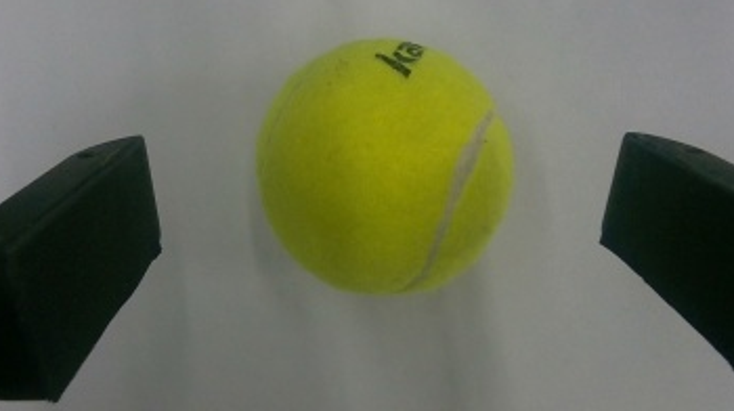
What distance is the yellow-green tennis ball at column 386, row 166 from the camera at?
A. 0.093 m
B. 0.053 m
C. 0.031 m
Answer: A
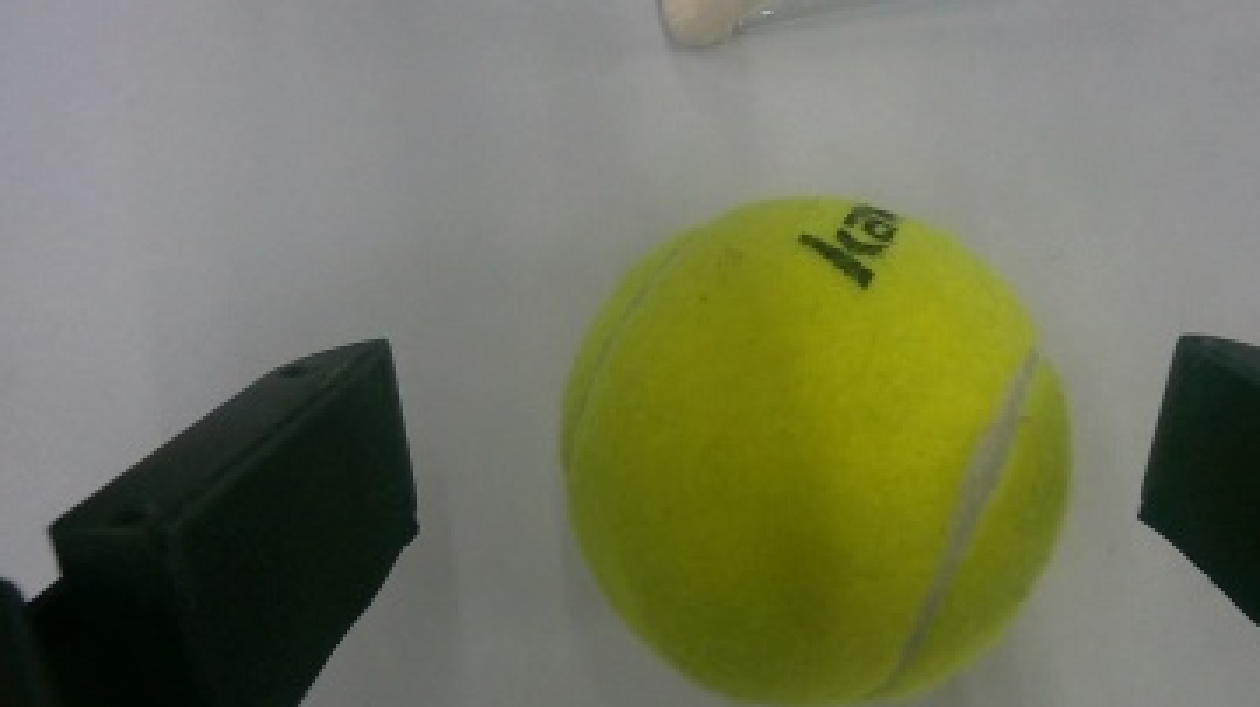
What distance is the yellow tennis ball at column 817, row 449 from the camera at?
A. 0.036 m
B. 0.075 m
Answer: B
